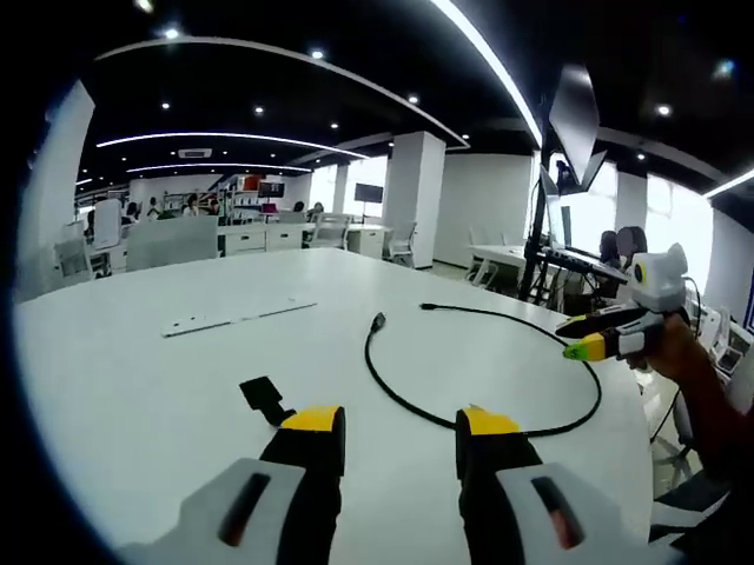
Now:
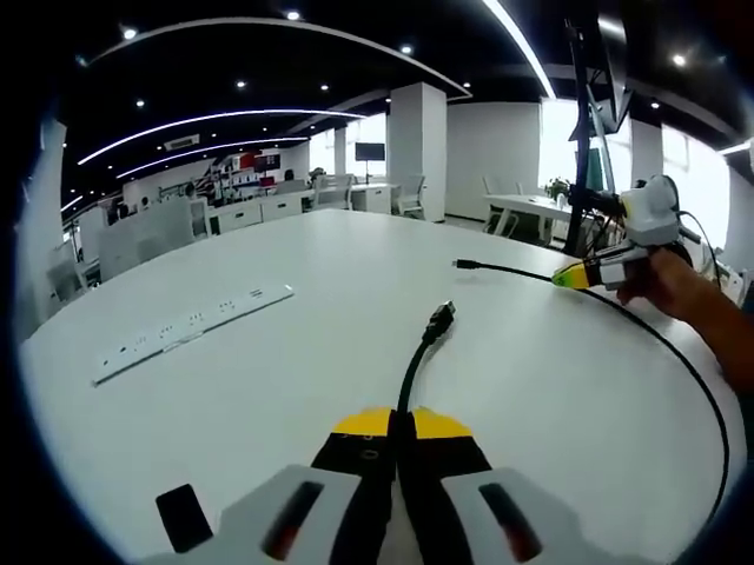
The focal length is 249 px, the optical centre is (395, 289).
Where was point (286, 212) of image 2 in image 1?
[288, 243]
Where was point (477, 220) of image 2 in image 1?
[461, 267]
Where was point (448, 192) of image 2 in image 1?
[437, 239]
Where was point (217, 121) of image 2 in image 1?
[231, 140]
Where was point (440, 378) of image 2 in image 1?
[395, 346]
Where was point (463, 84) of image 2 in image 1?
[462, 135]
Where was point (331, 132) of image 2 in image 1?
[334, 167]
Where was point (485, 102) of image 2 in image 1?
[482, 154]
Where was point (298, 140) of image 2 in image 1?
[302, 171]
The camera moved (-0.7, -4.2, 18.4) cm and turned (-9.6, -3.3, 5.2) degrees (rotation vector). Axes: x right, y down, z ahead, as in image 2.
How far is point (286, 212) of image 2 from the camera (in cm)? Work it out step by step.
Match in image 1: (288, 243)
Lens distortion: too large to triangulate
Depth: about 204.1 cm
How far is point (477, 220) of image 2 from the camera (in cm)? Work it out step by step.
Match in image 1: (461, 267)
Lens distortion: small
Without the rotation = (461, 267) rotated by (9.6, 3.3, -5.2) degrees = (475, 216)
Shift in y = 216 - 220 = -4 px, too small to triangulate
Depth: about 461.3 cm
